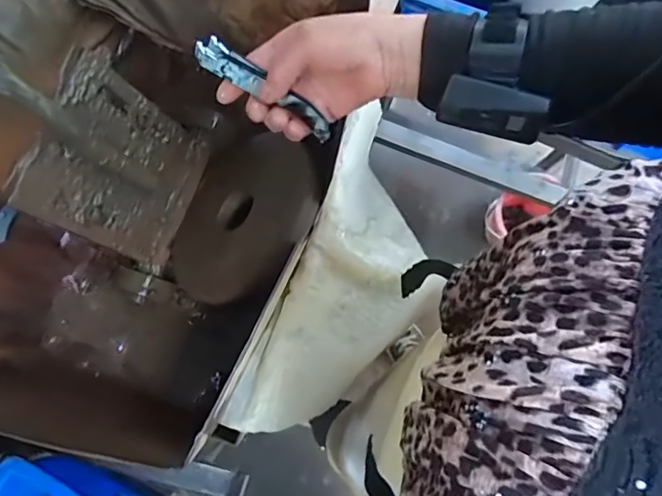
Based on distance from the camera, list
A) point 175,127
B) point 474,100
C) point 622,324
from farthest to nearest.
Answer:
1. point 175,127
2. point 474,100
3. point 622,324

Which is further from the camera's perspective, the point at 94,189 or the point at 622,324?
the point at 94,189

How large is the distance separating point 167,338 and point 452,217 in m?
0.912

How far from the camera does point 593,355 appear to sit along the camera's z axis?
18.7cm

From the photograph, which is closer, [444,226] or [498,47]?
[498,47]

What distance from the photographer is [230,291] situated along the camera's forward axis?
1.545ft

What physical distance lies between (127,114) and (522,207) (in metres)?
1.079

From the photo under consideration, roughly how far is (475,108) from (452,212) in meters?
0.977

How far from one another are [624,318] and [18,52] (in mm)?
410

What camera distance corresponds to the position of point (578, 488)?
0.175 m

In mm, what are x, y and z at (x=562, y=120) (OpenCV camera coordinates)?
(153, -85, 322)

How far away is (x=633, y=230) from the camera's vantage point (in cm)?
20.6

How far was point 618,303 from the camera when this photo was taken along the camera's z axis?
194mm

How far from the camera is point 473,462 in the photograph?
7.95 inches

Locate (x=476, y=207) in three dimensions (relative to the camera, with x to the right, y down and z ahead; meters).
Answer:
(0.378, -0.107, 1.260)

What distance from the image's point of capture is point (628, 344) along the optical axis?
18.6 cm

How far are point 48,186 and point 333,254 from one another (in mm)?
276

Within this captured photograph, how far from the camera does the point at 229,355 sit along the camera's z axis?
54.5cm

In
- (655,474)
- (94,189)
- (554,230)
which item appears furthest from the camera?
(94,189)

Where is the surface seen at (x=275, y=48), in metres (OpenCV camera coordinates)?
(-0.044, -0.158, 0.379)

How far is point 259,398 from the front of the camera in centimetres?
47.1

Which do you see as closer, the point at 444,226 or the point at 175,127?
the point at 175,127

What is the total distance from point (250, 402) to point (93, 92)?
32.0 centimetres
